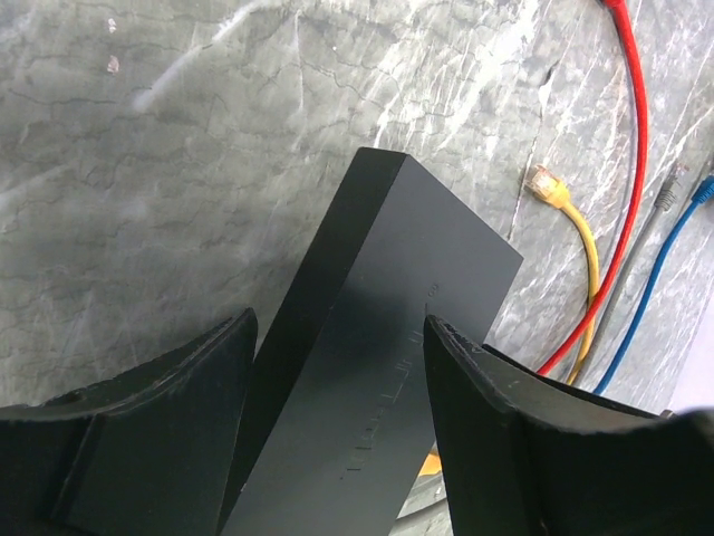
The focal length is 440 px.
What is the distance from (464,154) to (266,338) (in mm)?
120

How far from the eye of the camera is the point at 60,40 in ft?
0.326

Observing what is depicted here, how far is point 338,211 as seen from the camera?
0.515 feet

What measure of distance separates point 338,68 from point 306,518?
0.164 m

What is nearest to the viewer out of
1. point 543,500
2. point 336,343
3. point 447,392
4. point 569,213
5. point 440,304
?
point 543,500

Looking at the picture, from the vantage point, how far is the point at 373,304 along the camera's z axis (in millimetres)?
154

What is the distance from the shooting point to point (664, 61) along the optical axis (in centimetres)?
30.1

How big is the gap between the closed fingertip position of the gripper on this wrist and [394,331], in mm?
26

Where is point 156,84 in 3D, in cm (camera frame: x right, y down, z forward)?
(-5.2, -4.9, 11.4)

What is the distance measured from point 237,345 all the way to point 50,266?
52mm

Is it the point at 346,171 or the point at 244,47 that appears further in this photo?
the point at 346,171

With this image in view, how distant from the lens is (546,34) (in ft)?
0.688

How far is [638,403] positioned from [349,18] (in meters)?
0.607

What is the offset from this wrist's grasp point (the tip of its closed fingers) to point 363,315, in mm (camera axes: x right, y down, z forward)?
(9, -2, 3)

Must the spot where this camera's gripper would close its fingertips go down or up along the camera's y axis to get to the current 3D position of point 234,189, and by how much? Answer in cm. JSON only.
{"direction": "up", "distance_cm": 4.3}

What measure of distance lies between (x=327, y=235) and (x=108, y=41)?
8.3 centimetres

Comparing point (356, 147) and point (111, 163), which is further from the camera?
point (356, 147)

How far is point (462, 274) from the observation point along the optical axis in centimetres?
18.0

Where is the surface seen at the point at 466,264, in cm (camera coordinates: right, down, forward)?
(4.6, -0.3, 18.1)

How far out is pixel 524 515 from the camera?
66 mm

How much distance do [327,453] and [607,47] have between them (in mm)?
265

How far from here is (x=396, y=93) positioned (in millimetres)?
164

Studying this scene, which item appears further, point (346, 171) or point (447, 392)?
point (346, 171)

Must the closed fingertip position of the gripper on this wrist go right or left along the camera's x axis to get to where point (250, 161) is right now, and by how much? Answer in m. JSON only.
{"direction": "left", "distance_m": 0.027}

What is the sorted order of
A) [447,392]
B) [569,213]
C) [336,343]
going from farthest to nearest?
1. [569,213]
2. [336,343]
3. [447,392]

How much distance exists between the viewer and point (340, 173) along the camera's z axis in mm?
159

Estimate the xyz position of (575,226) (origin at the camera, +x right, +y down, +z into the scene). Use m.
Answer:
(0.146, -0.030, 0.290)
